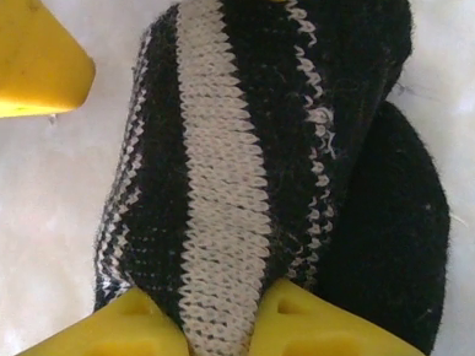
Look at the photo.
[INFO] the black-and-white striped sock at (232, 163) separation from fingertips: 3.4 centimeters.
